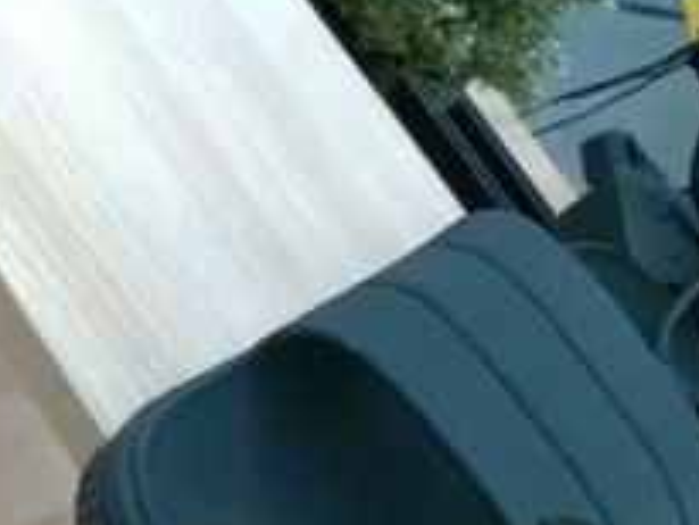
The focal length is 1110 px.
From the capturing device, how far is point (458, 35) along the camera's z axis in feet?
1.762

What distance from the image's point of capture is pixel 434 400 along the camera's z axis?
0.193 metres

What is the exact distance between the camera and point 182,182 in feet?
0.936

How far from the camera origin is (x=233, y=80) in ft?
1.091

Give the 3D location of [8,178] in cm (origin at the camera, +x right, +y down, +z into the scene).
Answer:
(-7.5, -1.8, 24.2)

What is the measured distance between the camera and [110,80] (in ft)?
0.952

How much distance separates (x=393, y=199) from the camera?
13.90 inches

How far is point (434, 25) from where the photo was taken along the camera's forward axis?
53.3 centimetres

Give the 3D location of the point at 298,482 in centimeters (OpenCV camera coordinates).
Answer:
(-0.9, 3.9, 19.1)

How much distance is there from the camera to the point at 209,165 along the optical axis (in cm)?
29.8

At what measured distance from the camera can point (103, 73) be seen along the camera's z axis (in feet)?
0.948
